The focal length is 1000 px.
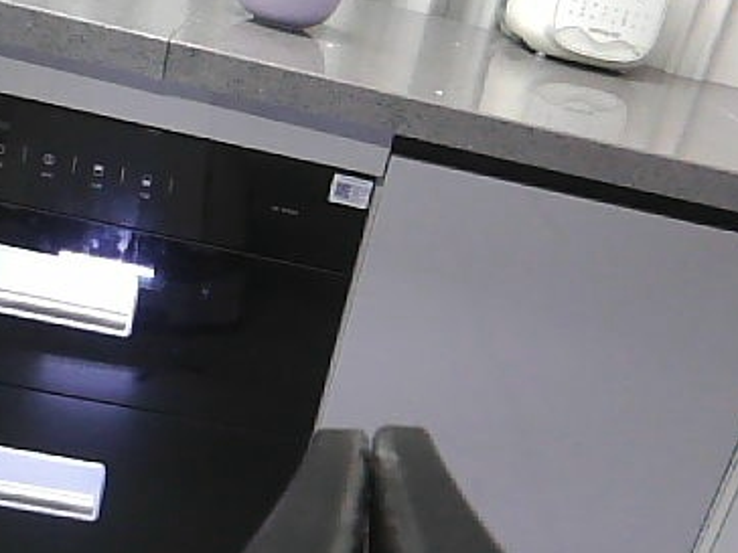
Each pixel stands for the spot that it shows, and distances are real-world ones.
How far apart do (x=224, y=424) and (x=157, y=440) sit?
78mm

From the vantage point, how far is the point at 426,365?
110.5cm

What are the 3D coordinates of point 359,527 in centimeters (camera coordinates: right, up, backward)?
(-0.1, -2.3, -9.5)

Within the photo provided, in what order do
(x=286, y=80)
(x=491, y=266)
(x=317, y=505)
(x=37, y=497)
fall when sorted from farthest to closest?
1. (x=37, y=497)
2. (x=491, y=266)
3. (x=286, y=80)
4. (x=317, y=505)

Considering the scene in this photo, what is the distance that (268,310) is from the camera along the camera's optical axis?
1077 millimetres

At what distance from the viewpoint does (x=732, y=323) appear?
109.3 cm

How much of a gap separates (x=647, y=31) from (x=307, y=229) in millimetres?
636

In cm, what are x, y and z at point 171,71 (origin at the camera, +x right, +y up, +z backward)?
(-18.7, 19.4, -95.4)

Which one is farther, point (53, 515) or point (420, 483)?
point (53, 515)

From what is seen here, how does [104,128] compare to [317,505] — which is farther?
[104,128]

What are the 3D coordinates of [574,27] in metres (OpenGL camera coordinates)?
(0.282, 0.342, -1.376)

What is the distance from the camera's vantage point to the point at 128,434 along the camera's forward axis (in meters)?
1.14

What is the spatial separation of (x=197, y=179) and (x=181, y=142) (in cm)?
4.1

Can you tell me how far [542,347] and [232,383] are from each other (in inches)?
13.44

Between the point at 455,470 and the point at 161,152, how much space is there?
0.49m

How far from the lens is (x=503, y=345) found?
1.10 m

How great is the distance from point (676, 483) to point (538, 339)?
0.26 meters

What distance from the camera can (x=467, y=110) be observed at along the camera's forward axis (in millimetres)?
983

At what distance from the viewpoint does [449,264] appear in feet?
3.47

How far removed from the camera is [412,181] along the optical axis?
3.344 ft

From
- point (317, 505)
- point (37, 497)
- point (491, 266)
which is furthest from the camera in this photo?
point (37, 497)

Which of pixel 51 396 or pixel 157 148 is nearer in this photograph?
pixel 157 148

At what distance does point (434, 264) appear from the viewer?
1.06m
